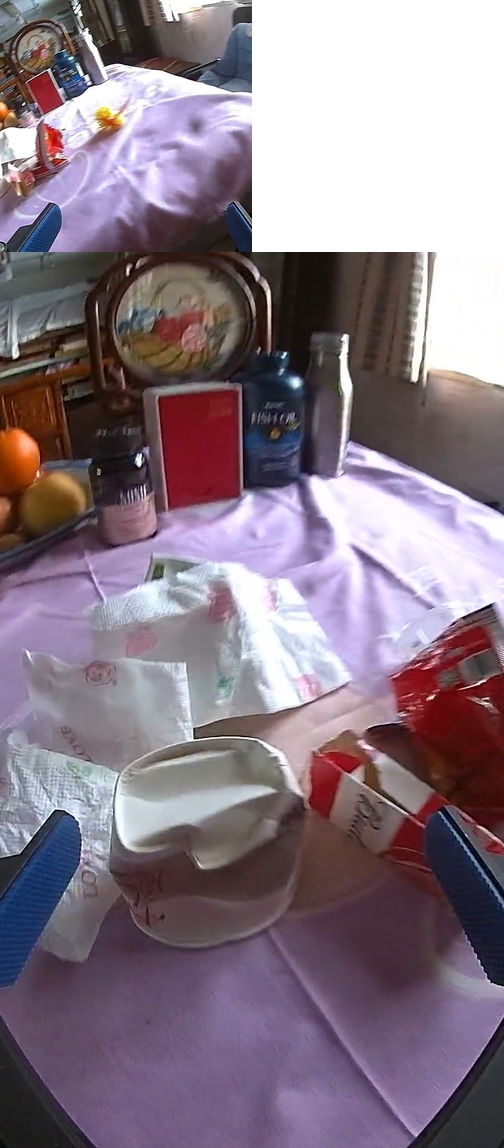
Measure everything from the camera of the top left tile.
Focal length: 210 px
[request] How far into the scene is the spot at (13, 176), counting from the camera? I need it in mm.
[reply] About 292 mm from the camera.
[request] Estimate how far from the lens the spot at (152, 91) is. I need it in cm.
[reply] Roughly 47.4 cm.
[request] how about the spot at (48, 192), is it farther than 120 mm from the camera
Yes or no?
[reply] yes
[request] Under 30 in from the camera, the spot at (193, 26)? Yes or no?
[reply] no
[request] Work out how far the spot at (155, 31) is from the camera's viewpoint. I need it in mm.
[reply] 1852 mm or so.
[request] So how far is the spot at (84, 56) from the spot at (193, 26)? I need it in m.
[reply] About 0.986 m.
